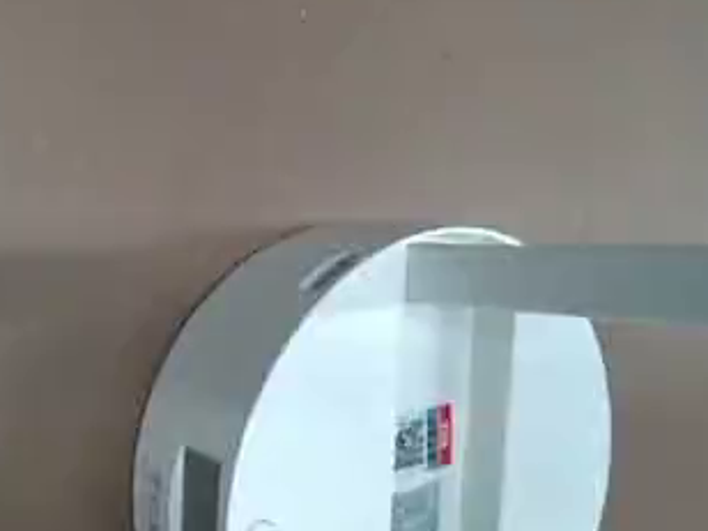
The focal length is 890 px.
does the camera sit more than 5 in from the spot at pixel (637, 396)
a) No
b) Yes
b
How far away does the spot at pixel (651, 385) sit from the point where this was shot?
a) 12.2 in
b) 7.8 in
a
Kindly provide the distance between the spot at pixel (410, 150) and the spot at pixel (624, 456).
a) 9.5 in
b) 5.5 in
b
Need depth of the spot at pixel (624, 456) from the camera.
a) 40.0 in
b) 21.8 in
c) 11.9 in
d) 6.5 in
c
